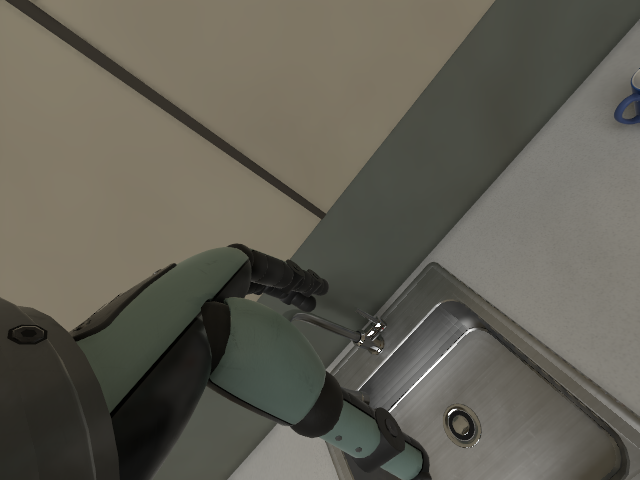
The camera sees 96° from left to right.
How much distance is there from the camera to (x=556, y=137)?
0.675m

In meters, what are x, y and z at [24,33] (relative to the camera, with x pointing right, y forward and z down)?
(-0.344, 0.334, -0.240)

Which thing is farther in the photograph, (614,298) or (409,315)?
(409,315)

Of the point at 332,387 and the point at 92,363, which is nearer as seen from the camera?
the point at 92,363

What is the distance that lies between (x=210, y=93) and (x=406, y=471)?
48.4 cm

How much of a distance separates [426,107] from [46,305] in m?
0.772

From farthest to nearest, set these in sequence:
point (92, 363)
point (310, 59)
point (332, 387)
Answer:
point (310, 59) > point (332, 387) > point (92, 363)

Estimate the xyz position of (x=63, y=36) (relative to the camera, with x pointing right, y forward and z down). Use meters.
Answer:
(-0.308, 0.344, -0.244)

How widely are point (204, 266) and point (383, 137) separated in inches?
21.49

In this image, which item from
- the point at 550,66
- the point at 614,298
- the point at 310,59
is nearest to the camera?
the point at 310,59

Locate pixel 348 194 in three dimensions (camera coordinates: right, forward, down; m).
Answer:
(0.059, 0.596, -0.094)

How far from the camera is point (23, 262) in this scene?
441 millimetres

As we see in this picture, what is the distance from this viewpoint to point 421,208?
68.9cm

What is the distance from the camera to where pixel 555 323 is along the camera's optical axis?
0.524m

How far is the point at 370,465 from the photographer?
0.093m

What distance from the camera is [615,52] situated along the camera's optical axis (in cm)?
66.6

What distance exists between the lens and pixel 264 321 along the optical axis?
77 mm

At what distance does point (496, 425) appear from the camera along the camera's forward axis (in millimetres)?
652

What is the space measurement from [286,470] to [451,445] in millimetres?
445

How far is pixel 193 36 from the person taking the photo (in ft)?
1.279

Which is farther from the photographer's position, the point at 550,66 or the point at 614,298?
the point at 550,66

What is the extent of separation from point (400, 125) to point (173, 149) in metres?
0.413

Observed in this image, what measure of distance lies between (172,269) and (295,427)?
5.9cm
